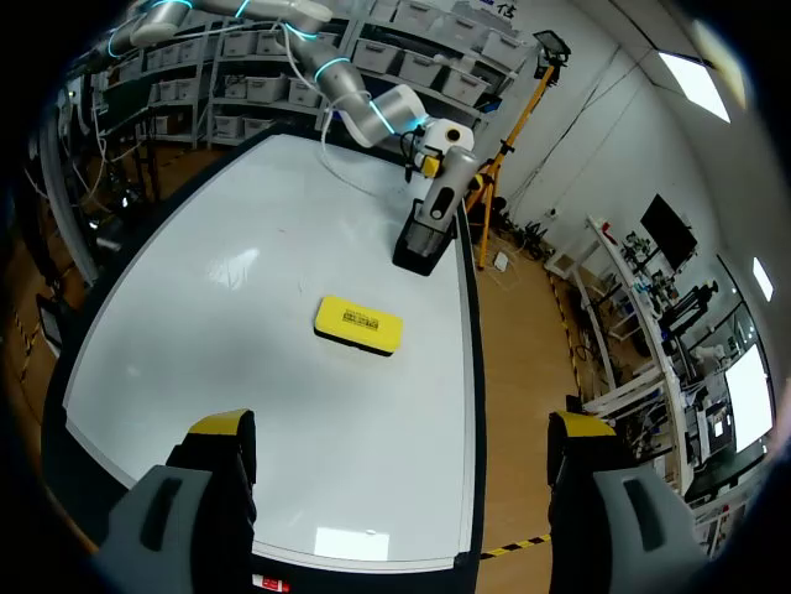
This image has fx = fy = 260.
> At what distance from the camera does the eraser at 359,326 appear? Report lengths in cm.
About 33.0 centimetres.
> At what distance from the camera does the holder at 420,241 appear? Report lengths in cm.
About 40.2 centimetres.
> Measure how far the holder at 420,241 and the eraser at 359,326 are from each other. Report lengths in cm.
About 16.8 centimetres.
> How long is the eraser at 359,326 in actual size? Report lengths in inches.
About 4.6 inches.
